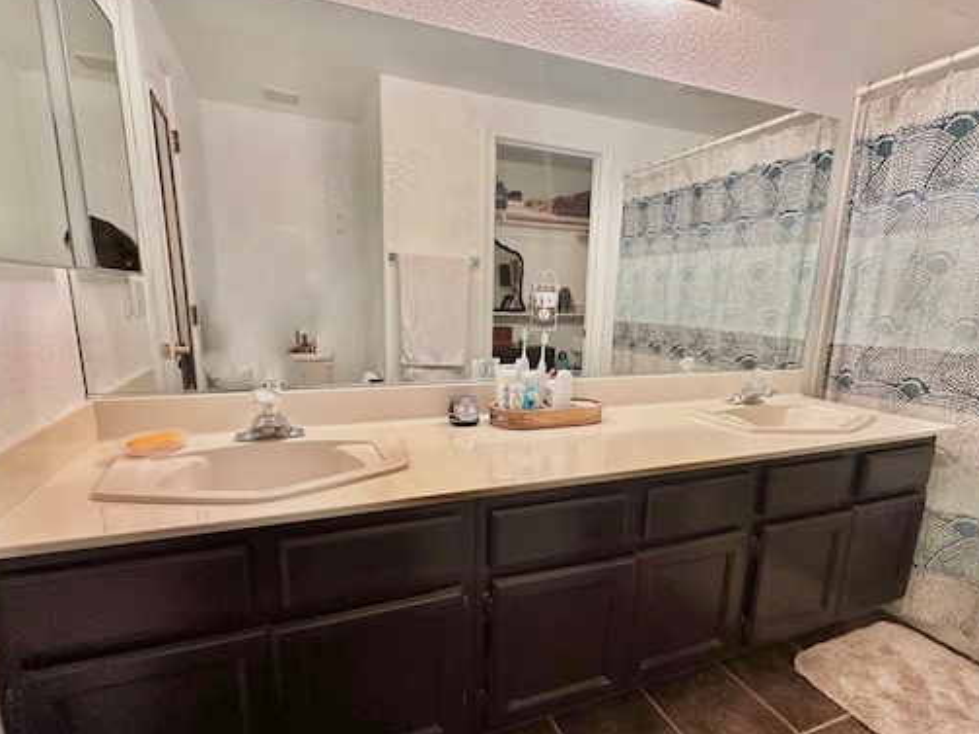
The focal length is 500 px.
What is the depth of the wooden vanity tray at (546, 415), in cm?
152.9
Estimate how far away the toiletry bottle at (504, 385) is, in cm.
153.9
